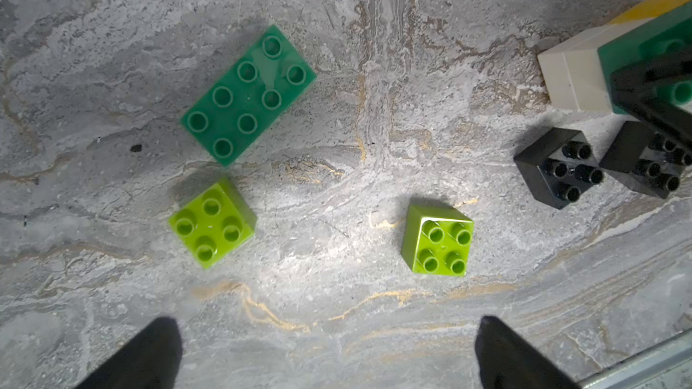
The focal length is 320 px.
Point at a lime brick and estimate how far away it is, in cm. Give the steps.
Position in the image: (213, 224)
Endpoints: (195, 198), (234, 248)
Apparent span = √((234 - 195)² + (248 - 198)²) = 63 px
Real span ≈ 3.1 cm
Distance = focal length · real span / apparent span = 320 · 3.1 / 63 = 15.7 cm
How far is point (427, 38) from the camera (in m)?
0.177
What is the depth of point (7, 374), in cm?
18.1
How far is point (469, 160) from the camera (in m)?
0.192
